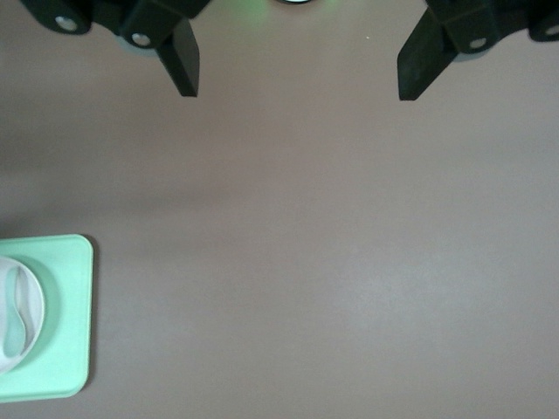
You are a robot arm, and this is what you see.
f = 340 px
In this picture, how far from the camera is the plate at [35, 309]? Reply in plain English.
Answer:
In this image, the depth of the plate at [35, 309] is roughly 571 millimeters.
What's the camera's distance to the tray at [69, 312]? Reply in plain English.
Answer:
From where the picture was taken, the tray at [69, 312] is about 580 millimeters away.
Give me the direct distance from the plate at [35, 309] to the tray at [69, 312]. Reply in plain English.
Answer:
The distance of the plate at [35, 309] from the tray at [69, 312] is about 54 millimeters.
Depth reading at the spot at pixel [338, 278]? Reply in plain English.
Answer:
The camera is separated from the spot at pixel [338, 278] by 591 millimeters.
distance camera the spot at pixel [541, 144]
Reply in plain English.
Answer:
The spot at pixel [541, 144] has a depth from the camera of 637 millimeters.
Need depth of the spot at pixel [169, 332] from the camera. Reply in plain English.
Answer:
The distance between the camera and the spot at pixel [169, 332] comes out to 576 millimeters.
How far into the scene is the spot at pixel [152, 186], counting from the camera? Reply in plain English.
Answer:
The spot at pixel [152, 186] is at a depth of 628 millimeters.
